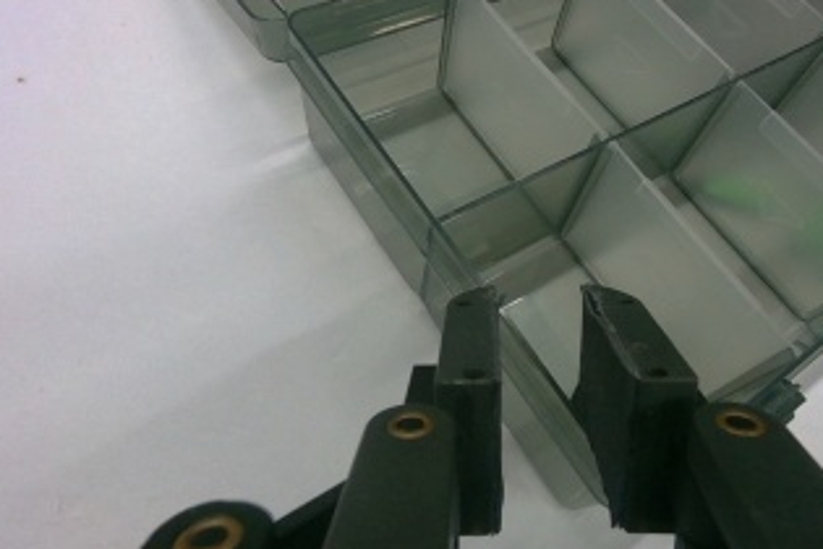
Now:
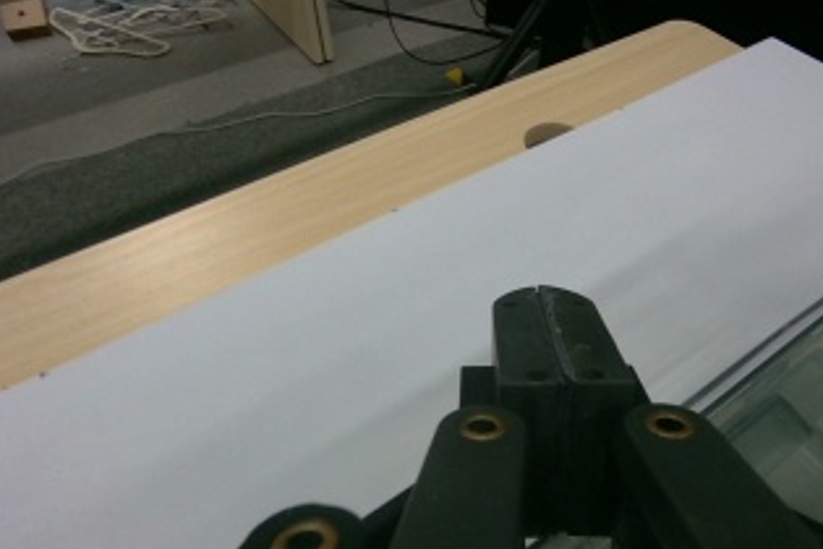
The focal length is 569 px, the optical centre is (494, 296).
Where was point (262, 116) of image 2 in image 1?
out of view
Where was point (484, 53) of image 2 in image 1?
out of view
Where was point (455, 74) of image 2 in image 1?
out of view
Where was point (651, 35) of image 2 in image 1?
out of view
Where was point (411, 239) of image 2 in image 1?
out of view
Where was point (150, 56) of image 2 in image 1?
out of view
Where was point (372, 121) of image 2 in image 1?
out of view
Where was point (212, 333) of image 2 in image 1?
out of view
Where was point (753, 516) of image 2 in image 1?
on the gripper
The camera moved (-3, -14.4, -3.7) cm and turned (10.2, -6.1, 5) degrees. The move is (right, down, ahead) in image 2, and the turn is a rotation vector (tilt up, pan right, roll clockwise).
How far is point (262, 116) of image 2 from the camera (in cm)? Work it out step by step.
In image 1: out of view, so can't triangulate
Depth ≈ 149.2 cm
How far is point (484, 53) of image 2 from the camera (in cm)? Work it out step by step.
In image 1: out of view, so can't triangulate
Depth ≈ 173.7 cm
